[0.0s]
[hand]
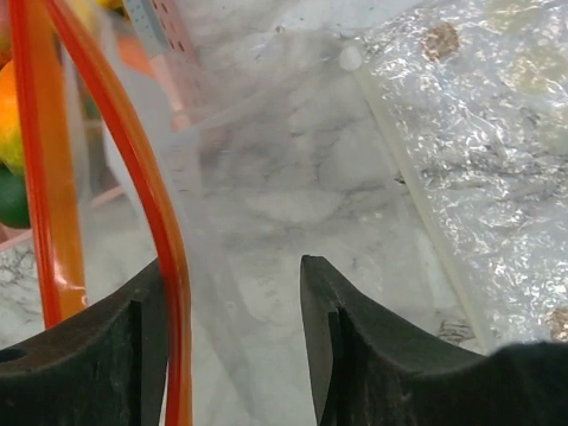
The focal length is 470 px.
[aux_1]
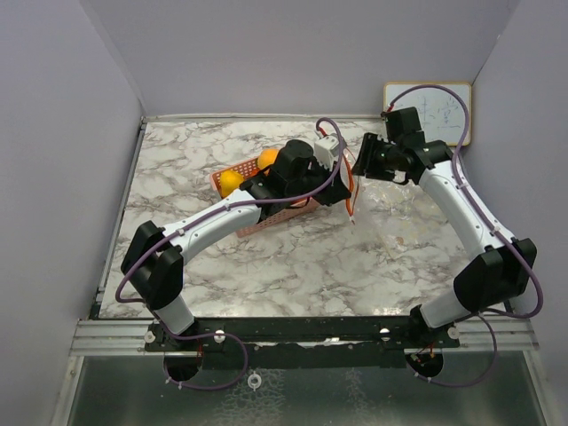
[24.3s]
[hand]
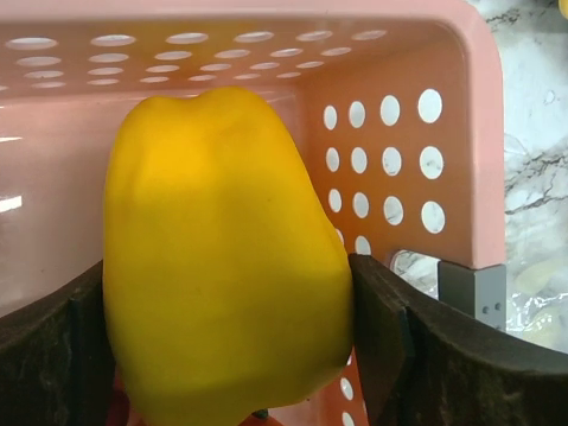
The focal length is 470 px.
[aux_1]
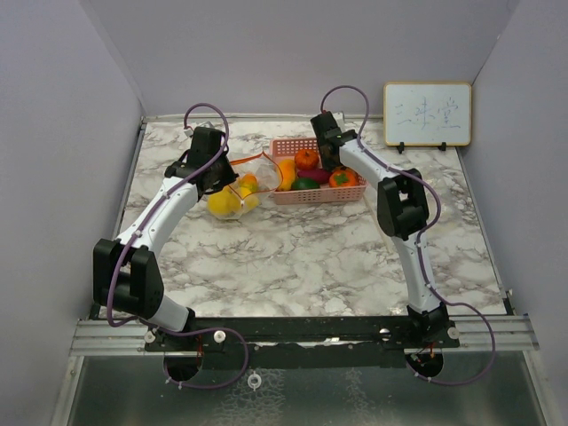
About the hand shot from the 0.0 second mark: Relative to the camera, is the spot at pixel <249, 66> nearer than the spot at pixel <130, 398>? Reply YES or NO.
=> NO
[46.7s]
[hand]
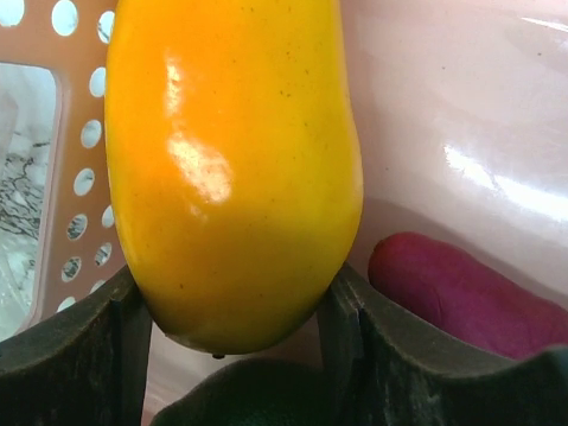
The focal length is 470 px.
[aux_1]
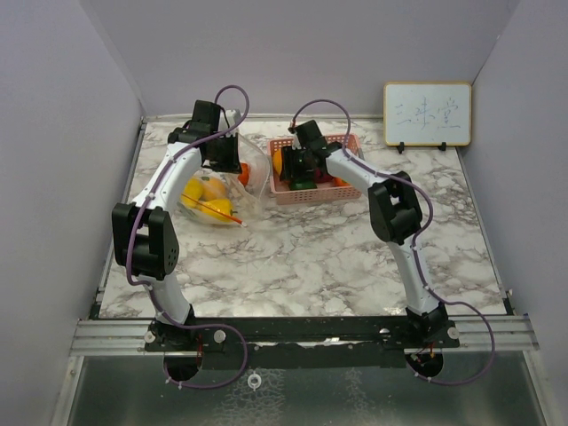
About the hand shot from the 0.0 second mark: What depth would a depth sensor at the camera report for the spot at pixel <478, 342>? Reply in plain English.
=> 338 mm or so.
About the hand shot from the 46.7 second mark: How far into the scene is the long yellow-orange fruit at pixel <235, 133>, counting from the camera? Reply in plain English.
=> Depth: 93 mm.
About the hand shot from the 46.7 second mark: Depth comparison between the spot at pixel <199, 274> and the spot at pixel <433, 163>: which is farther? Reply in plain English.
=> The spot at pixel <433, 163> sits farther back.
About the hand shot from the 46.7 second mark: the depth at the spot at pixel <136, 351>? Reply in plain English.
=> Maybe 116 mm.
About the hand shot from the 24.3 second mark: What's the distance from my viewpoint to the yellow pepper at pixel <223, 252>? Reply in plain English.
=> Its depth is about 112 mm.
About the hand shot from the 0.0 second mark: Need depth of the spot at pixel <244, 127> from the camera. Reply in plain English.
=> Maybe 355 mm.
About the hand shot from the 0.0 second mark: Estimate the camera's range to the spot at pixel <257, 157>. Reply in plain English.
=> 357 mm, roughly.
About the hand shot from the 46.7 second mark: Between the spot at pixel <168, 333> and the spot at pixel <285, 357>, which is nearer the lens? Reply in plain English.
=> The spot at pixel <168, 333>, by the look of it.
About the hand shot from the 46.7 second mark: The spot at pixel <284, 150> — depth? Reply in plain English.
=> The spot at pixel <284, 150> sits about 96 mm away.
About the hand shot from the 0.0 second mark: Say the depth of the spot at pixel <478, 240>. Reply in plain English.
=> Its depth is about 323 mm.
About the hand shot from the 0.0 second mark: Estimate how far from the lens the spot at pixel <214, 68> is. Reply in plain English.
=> The depth is 351 mm.
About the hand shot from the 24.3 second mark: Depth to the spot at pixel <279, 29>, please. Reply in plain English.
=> Approximately 98 mm.
